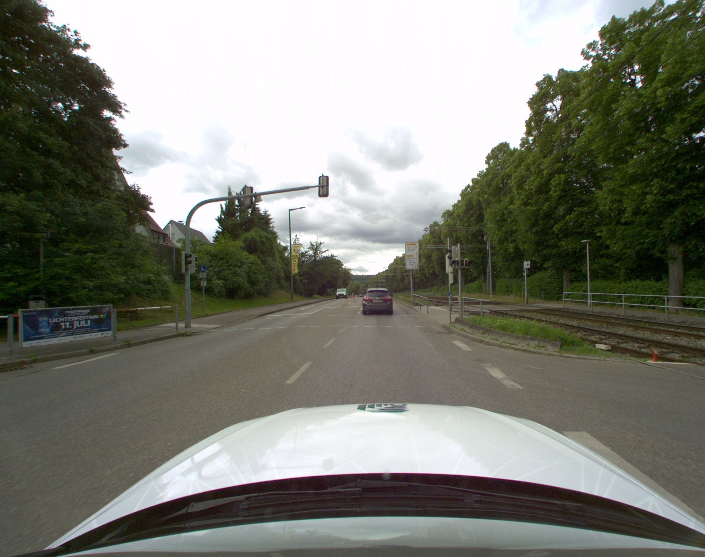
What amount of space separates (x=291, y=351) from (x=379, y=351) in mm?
2153

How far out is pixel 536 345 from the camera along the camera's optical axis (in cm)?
723

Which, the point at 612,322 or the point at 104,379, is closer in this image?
the point at 104,379

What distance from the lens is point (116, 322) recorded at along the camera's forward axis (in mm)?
9827

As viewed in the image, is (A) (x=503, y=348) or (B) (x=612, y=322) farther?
(B) (x=612, y=322)

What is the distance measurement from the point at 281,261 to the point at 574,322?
3820 cm

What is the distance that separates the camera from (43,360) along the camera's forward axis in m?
7.78

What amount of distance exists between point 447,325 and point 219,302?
16488 millimetres

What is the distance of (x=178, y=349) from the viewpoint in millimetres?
8645

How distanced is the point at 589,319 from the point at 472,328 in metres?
6.74

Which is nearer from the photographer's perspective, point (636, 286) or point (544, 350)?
point (544, 350)

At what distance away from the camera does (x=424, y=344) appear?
26.9 ft

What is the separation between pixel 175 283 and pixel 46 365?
51.0 ft

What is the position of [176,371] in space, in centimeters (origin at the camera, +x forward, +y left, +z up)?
(626, 341, -180)

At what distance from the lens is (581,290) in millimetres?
19170

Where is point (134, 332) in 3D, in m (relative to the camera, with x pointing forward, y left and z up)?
(11.86, 7.88, -1.97)

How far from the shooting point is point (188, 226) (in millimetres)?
13761

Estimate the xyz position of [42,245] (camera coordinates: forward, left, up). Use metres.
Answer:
(10.99, 10.08, 1.04)

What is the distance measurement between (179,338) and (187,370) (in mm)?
5549

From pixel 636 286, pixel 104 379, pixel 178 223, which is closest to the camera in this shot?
pixel 104 379

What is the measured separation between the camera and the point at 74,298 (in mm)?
12134

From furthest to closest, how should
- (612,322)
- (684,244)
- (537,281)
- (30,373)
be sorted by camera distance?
(537,281) > (684,244) > (612,322) > (30,373)

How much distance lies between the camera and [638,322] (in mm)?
11557
